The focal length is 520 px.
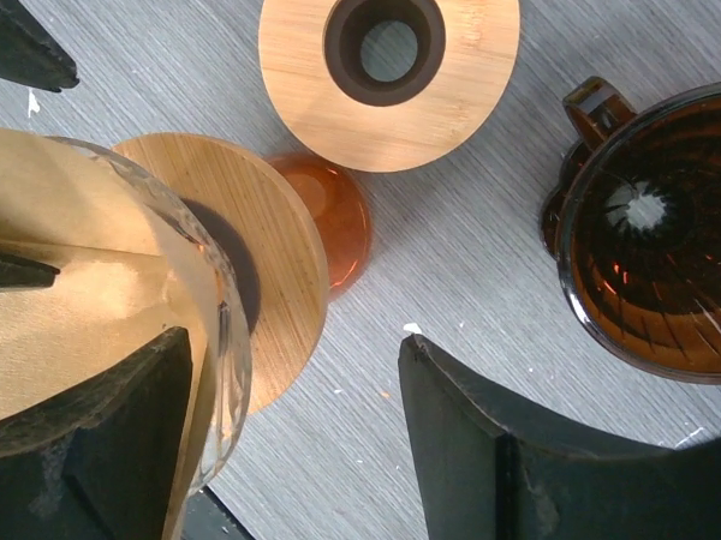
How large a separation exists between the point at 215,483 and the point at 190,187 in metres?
0.272

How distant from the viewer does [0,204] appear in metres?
0.105

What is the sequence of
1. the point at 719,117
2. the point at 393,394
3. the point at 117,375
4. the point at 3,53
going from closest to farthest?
the point at 117,375
the point at 3,53
the point at 719,117
the point at 393,394

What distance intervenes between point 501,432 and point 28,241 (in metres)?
0.114

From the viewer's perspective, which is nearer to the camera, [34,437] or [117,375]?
[34,437]

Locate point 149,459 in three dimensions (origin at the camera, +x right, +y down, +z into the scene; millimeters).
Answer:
(-44, 40, 104)

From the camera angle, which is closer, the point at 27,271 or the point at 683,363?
the point at 27,271

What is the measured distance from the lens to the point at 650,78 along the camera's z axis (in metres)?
0.257

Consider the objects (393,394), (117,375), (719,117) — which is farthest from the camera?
(393,394)

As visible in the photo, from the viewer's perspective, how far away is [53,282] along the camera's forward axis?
13.7 cm

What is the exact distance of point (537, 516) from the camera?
0.065 meters

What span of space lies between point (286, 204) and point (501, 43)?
14.4 cm

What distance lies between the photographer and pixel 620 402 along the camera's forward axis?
11.57 inches

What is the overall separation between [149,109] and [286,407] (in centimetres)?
20.5

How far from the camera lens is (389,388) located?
0.317 meters

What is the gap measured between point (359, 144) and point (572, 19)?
11.5 centimetres

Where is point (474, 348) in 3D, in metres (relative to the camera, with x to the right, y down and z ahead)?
(0.063, 0.045, 0.301)

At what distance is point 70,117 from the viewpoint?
0.314 metres

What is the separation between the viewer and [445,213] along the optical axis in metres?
0.287

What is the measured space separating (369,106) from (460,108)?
0.043 m

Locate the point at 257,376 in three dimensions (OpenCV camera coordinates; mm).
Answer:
(-34, 35, 168)

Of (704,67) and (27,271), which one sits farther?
(704,67)

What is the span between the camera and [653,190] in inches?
10.36
